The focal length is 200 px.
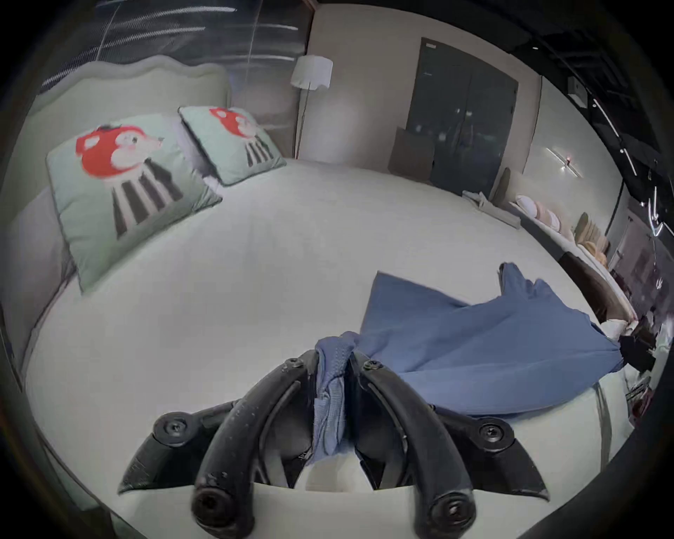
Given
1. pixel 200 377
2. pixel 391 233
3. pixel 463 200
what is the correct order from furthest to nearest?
1. pixel 463 200
2. pixel 391 233
3. pixel 200 377

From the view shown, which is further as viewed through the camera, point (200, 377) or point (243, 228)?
point (243, 228)

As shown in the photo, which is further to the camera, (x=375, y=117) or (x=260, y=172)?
(x=375, y=117)

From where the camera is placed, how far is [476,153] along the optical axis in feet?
6.443

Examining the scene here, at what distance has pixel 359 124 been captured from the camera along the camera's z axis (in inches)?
80.16

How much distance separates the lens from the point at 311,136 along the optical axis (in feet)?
7.097

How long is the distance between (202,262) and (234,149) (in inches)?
21.66

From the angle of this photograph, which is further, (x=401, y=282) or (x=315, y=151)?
(x=315, y=151)

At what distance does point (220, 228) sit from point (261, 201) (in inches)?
6.36

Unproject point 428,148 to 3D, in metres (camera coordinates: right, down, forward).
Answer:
(0.802, -1.064, 1.432)

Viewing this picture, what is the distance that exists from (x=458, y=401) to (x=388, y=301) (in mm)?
145

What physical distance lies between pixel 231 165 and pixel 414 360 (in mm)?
755

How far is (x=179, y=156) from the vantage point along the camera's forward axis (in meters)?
0.343

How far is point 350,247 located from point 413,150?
1.615m

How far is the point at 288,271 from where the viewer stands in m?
0.285

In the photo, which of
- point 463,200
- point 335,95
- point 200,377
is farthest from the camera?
point 335,95

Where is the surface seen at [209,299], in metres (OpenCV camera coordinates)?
(-0.166, 0.039, 0.223)

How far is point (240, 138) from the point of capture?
606 millimetres

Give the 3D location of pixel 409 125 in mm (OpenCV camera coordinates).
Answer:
(888, -1781, 1962)

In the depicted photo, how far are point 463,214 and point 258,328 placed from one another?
807 mm

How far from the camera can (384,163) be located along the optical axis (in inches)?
91.02

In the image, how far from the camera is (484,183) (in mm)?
2182

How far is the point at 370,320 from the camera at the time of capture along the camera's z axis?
226 mm
